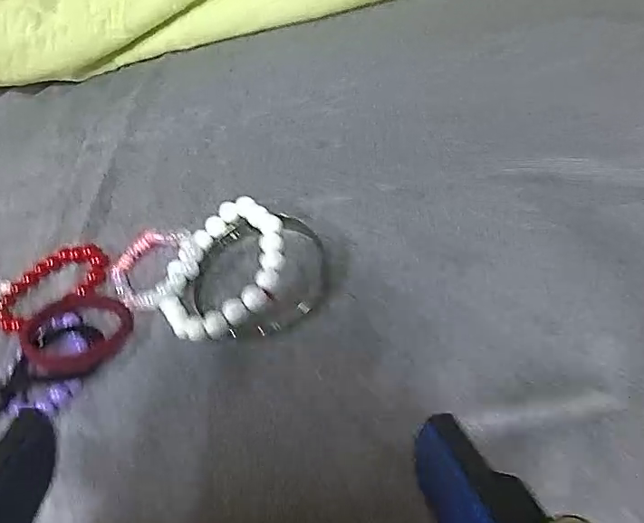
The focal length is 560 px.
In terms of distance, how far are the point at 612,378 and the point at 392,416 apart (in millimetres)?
81

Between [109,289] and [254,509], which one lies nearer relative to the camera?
[254,509]

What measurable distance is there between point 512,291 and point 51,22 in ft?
1.311

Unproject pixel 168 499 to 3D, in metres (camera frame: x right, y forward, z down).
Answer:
(-0.055, 0.189, 0.090)

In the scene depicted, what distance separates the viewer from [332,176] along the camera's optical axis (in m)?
0.270

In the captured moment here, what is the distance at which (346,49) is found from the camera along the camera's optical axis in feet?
1.116

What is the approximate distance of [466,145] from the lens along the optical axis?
0.261m

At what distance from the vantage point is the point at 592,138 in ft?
0.804

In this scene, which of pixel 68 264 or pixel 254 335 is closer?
pixel 254 335

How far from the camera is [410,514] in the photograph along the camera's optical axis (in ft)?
0.550

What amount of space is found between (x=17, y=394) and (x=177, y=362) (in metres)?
0.087

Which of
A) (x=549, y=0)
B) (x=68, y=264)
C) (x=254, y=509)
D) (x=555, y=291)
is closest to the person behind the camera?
(x=254, y=509)

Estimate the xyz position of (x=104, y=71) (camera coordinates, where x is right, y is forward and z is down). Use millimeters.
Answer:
(-177, 420, -160)

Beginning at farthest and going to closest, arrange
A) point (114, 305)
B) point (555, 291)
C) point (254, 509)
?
point (114, 305)
point (555, 291)
point (254, 509)

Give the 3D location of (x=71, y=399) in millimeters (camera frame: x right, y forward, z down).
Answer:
(-112, 229, 63)

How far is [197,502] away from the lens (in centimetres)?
18.6

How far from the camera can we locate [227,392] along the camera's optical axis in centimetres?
21.2

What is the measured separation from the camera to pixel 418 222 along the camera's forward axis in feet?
0.787

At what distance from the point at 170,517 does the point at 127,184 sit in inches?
7.89

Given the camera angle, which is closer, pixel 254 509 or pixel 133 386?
pixel 254 509

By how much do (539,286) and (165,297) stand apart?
6.32 inches

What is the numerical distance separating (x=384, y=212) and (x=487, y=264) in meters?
0.054

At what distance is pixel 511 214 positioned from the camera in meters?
0.230
